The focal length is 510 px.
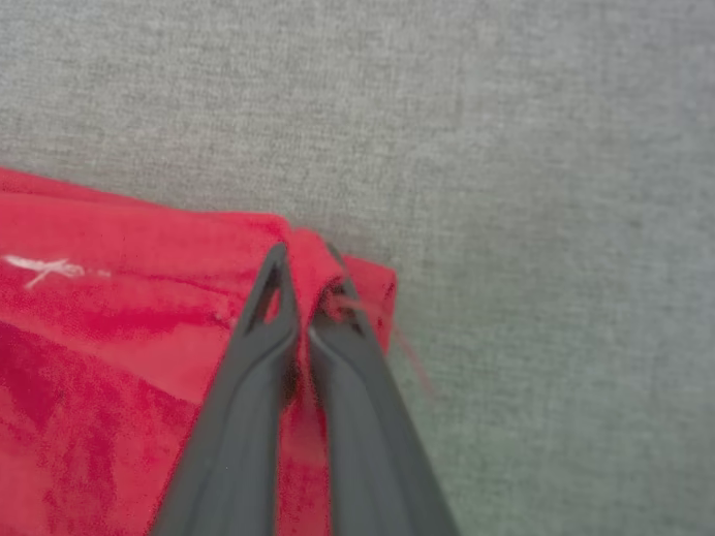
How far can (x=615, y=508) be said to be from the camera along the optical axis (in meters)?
0.129

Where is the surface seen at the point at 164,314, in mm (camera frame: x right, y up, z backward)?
(-50, -12, -127)

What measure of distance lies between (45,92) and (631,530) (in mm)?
197

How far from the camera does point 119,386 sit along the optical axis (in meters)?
0.130

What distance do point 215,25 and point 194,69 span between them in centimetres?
1.5

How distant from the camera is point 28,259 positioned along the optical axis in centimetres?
12.7

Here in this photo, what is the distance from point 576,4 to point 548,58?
0.018m

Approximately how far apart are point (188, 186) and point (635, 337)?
12.1cm

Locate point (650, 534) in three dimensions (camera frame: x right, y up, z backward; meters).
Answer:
(0.068, -0.062, -0.128)

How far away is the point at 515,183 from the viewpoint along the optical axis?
0.134 metres

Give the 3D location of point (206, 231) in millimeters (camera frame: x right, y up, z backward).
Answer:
(-39, 9, -124)

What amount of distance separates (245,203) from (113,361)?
0.179 ft

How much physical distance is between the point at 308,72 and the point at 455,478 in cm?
11.3

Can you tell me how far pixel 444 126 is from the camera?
0.136m

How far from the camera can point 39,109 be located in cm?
13.9

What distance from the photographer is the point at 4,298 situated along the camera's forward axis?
0.422ft

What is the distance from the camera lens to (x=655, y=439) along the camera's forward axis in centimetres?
12.9

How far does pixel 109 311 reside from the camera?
0.127 m
